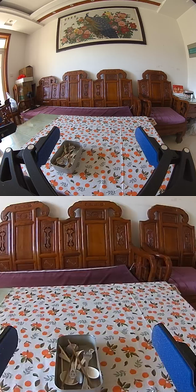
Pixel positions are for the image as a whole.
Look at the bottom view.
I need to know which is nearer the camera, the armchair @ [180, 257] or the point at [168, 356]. point at [168, 356]
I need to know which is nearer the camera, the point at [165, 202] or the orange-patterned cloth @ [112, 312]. orange-patterned cloth @ [112, 312]
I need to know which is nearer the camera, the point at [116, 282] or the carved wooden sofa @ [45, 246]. point at [116, 282]
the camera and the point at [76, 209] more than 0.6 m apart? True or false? true
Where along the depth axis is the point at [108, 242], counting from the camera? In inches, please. 62.0
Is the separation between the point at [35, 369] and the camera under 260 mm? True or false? false
